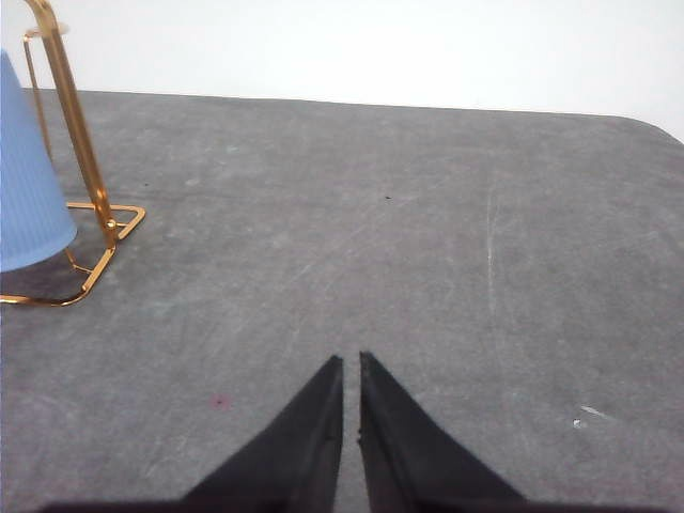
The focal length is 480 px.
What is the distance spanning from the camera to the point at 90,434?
232 millimetres

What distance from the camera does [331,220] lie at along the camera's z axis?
0.413 meters

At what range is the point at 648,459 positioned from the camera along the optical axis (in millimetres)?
234

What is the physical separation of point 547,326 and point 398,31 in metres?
0.474

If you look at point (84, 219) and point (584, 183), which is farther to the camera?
point (584, 183)

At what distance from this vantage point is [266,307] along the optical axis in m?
0.316

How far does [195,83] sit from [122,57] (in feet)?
0.332

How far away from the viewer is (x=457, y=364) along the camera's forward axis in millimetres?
280

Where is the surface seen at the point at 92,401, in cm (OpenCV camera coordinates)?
(-13.2, 7.5, 24.9)

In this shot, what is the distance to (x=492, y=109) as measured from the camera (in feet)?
2.253

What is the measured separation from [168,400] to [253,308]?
81 mm

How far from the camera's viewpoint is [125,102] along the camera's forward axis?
2.147 feet

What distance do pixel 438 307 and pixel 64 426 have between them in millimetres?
222

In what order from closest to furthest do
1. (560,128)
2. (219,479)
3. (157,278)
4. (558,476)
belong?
(219,479), (558,476), (157,278), (560,128)

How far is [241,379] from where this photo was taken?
0.868 ft

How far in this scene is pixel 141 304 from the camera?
312 millimetres

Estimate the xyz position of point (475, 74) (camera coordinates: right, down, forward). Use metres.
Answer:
(0.169, -0.246, 0.661)

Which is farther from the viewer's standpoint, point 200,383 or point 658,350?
point 658,350

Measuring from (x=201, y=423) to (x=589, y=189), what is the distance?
1.393ft

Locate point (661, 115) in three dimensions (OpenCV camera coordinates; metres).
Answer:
(0.434, -0.195, 0.680)

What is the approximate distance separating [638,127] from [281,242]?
54.6 centimetres

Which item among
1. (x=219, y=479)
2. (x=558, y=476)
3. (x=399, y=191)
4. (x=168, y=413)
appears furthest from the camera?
(x=399, y=191)
